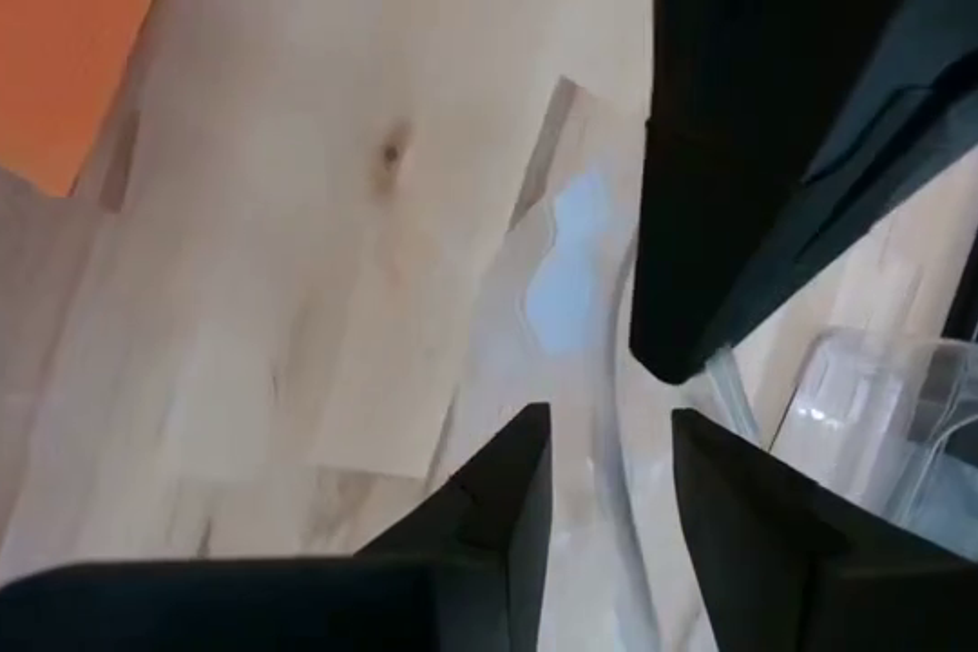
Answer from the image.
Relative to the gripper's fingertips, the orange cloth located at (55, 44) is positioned 127 millimeters to the left, 70 millimeters up and 52 millimeters forward.
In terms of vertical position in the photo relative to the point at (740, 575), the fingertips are further up.
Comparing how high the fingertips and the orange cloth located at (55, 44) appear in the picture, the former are lower.
